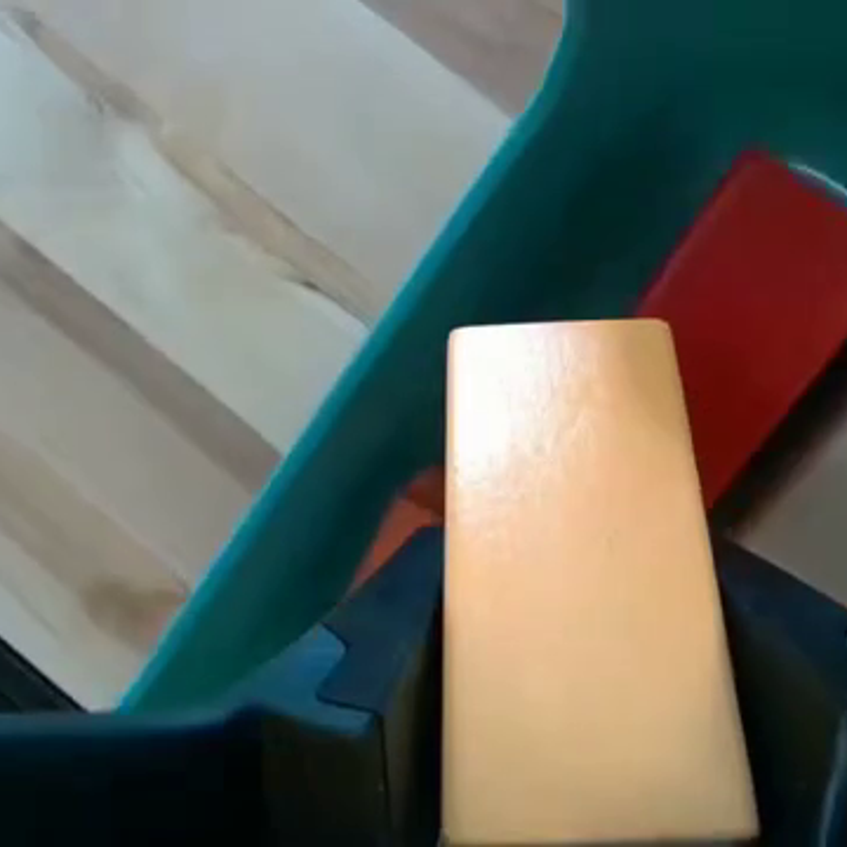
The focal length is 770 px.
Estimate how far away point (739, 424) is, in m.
0.124
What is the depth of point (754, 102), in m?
0.136
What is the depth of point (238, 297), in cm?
17.1
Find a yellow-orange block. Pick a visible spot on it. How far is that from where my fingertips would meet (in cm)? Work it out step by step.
Where the fingertips would meet: pixel (578, 557), depth ≈ 10.9 cm
Yellow-orange block: pixel (587, 577), depth ≈ 8.0 cm
Forward = object depth - fingertip depth = 8.0 - 10.9 = -2.9 cm
Right of the fingertips ≈ -0.2 cm
Down from the fingertips ≈ -0.3 cm
Total distance = sqrt(forward^2 + right^2 + down^2) = sqrt((-2.9)^2 + (-0.2)^2 + (-0.3)^2) = 2.9 cm
